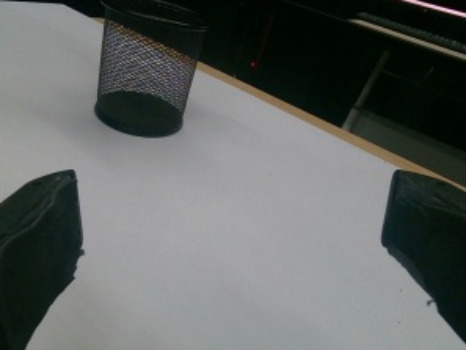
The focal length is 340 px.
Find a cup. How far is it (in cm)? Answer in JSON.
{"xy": [146, 68], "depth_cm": 26.6}
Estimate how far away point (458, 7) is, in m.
1.287
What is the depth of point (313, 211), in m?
0.266
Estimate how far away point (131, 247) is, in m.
0.190
